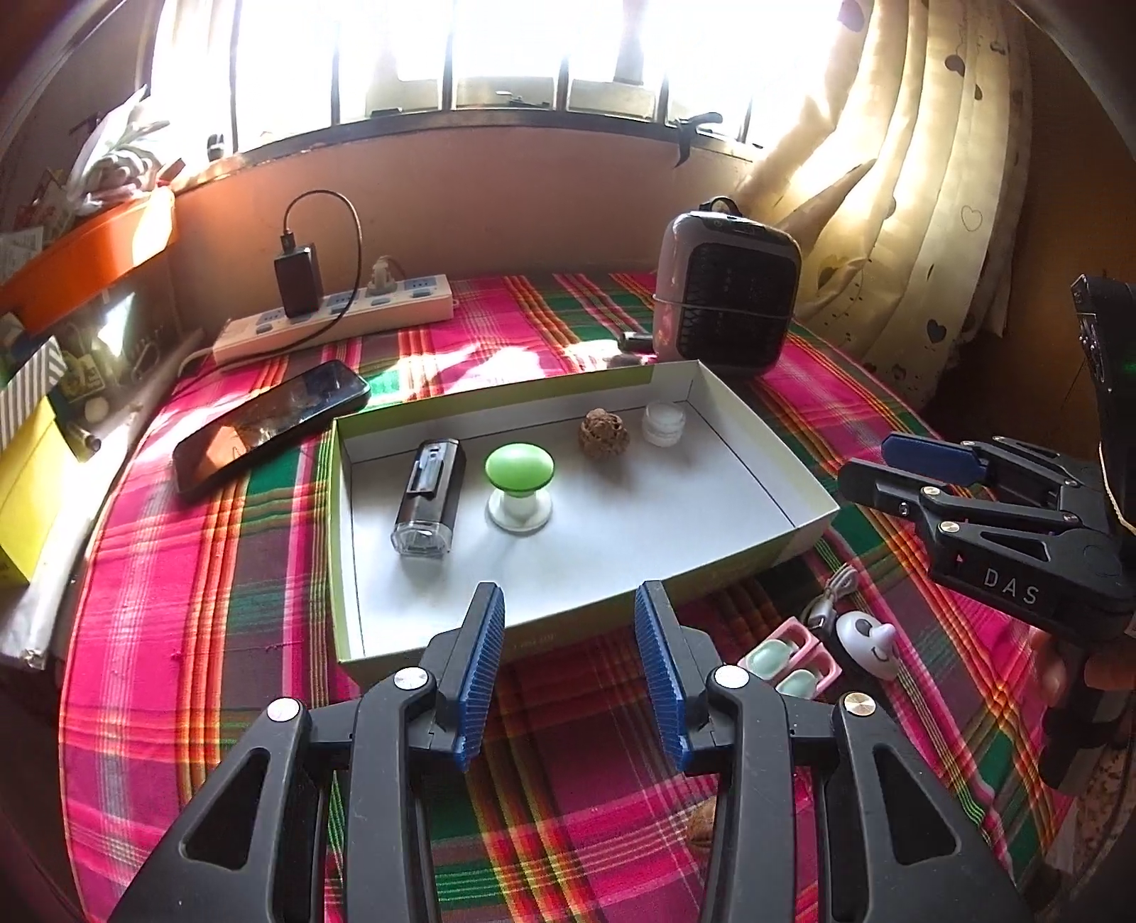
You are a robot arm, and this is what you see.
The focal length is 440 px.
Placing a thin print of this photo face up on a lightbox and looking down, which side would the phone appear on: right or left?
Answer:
left
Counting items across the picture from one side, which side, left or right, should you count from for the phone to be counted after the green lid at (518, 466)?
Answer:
right
